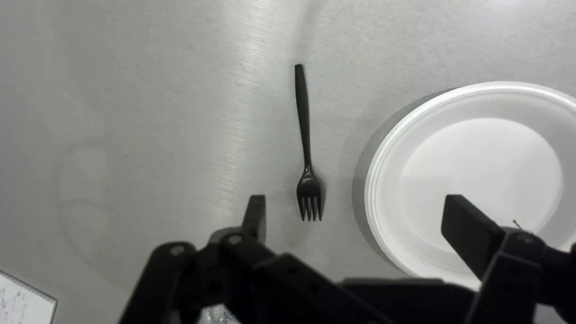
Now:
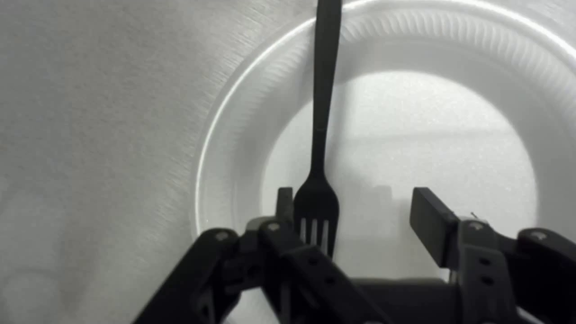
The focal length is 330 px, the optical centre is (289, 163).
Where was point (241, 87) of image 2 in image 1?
[385, 150]
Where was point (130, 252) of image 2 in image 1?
[325, 243]
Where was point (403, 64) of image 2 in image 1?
[472, 116]
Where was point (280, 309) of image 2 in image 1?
on the gripper
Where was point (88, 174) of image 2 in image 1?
[293, 207]
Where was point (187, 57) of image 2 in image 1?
[343, 135]
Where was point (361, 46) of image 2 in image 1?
[448, 114]
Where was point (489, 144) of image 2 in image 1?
[529, 148]
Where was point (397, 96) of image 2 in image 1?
[471, 133]
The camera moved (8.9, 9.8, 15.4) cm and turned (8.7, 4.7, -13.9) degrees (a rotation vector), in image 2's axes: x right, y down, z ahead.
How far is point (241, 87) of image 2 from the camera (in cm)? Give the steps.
Same point in image 1: (385, 150)
Lens distortion: small
Without the rotation = (385, 150) rotated by (-8.7, -4.7, 13.9) degrees = (352, 220)
Shift in y = 220 - 87 = 133 px
Pixels from centre = 220 - 163 = 57 px
Depth = (focal length × move down - pixels from centre × move ahead) / shift = (330 × 9.8 - 57 × 15.4) / 133 = (3234 - 877.8) / 133 = 2356.2 / 133 = 17.7 cm
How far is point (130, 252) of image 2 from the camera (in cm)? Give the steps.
Same point in image 1: (325, 243)
Lens distortion: small
Without the rotation = (325, 243) rotated by (-8.7, -4.7, 13.9) degrees = (272, 301)
Shift in x = 272 - 130 = 142 px
Pixels from centre = 272 - 289 = -17 px
Depth = (focal length × move right - pixels from centre × move ahead) / shift = (330 × 8.9 - (-17) × 15.4) / 142 = (2937 - (-261.8)) / 142 = 3198.8 / 142 = 22.5 cm
